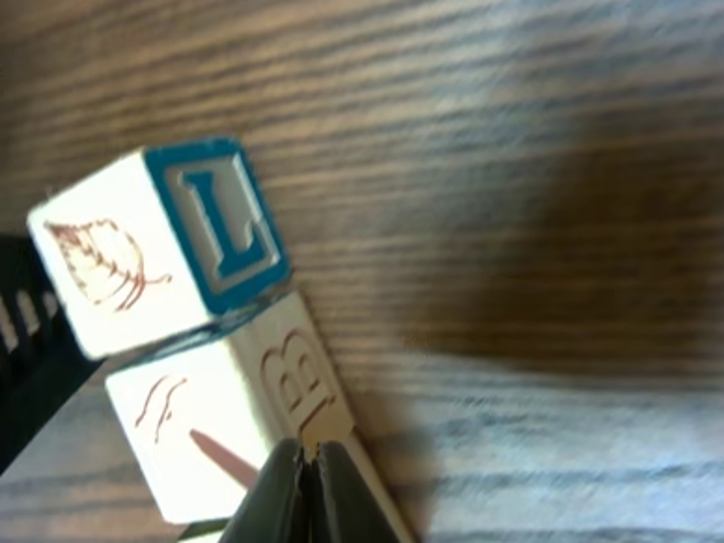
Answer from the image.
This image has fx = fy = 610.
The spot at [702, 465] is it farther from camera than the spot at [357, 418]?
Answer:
nope
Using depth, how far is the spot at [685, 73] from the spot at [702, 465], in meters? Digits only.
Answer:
0.06
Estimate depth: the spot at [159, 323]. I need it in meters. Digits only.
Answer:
0.10
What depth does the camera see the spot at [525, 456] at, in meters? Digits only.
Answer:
0.12
